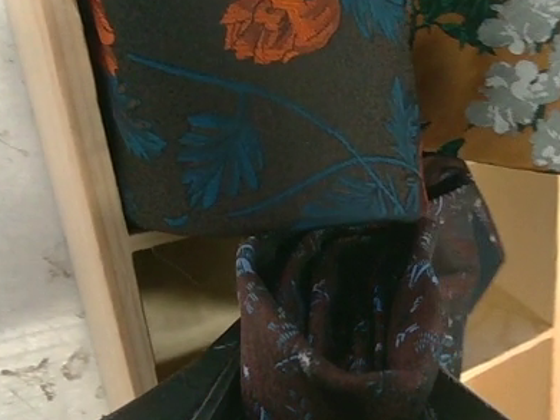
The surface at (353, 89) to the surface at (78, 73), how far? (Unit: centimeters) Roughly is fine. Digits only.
5
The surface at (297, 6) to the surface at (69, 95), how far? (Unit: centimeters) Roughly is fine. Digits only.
5
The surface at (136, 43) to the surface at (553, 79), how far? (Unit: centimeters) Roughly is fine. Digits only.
10
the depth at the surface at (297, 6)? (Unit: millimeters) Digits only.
119
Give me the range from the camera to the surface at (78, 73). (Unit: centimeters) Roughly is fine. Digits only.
13
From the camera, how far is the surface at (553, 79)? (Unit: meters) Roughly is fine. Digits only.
0.15
